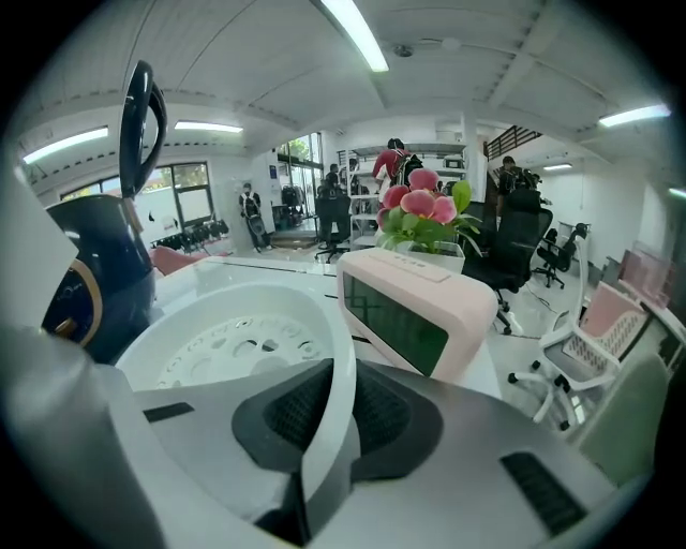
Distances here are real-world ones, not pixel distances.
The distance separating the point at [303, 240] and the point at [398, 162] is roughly 2.89m.
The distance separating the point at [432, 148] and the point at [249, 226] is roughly 4.12m.
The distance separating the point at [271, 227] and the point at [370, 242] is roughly 3.32m.
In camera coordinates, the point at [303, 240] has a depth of 3.75m.
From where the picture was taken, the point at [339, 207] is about 2.19m away.
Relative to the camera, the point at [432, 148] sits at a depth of 1.99m.
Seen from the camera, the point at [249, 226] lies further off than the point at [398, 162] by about 2.28m.
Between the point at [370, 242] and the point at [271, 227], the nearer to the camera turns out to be the point at [370, 242].
